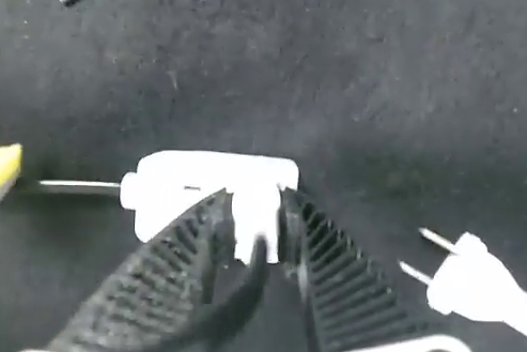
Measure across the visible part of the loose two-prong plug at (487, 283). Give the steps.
Physical span ≈ 2.1 cm
Edges: (458, 314), (504, 266)
Span in the image = √((504 - 458)² + (314 - 266)²) = 66 px
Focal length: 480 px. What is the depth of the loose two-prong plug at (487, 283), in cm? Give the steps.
Distance = focal length · physical span / span in the image = 480 · 2.1 / 66 = 15.3 cm
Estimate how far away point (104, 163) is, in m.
0.17
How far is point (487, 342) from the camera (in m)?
0.16
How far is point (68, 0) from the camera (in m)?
0.17
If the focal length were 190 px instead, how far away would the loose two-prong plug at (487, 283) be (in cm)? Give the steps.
Distance = focal length · physical span / span in the image = 190 · 2.1 / 66 = 6.0 cm
